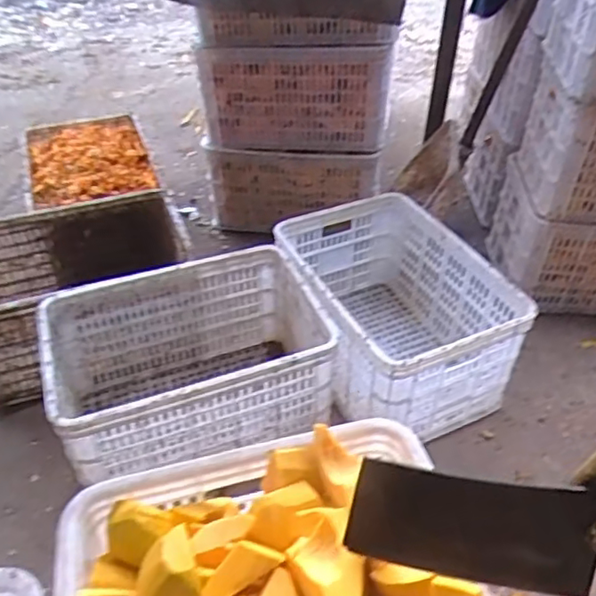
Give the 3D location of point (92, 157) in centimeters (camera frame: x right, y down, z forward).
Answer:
(-65.3, -44.7, 190.8)

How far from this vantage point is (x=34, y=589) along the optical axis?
1.599 feet

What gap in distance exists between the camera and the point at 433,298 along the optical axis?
1468mm

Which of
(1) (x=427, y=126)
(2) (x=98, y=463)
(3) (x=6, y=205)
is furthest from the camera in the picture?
(1) (x=427, y=126)

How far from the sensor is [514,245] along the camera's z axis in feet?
5.13

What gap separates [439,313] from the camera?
1.45 m

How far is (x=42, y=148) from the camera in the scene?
2054mm

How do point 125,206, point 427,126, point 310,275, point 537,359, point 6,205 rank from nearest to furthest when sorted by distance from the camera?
point 310,275 → point 537,359 → point 125,206 → point 6,205 → point 427,126

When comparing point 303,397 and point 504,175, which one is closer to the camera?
point 303,397

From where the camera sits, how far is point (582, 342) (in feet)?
4.83

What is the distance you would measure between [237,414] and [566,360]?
2.634ft

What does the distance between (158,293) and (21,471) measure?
1.555 ft

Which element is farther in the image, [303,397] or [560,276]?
[560,276]

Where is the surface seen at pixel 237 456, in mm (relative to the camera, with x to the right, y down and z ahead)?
(-61, 160, 608)

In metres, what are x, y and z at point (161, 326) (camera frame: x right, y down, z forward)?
(-0.319, 0.067, 1.405)

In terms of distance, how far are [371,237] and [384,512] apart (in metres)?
1.22

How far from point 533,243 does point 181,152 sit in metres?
1.78

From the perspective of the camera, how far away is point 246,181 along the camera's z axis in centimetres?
192.2

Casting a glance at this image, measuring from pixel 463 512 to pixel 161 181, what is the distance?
1584 mm

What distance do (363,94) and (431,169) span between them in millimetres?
361

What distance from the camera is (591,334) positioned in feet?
4.91

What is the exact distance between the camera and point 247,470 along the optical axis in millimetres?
615

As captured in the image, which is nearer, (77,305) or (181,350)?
(77,305)
